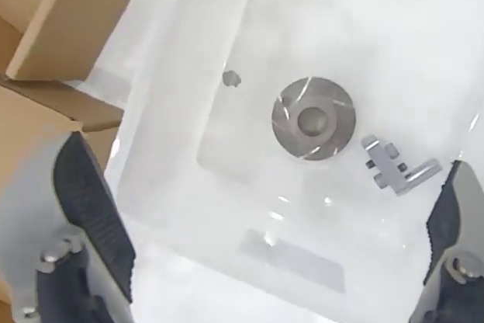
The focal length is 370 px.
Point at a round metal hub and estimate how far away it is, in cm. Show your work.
Location: (313, 117)
Opposite edges: (271, 118), (355, 118)
Span in pixels = 355 - 271 = 84 px
True span ≈ 5.4 cm
Depth = focal length * true span / span in pixels = 370 * 5.4 / 84 = 23.8 cm
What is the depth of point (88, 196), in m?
0.104
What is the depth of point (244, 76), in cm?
25.6
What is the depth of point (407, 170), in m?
0.249
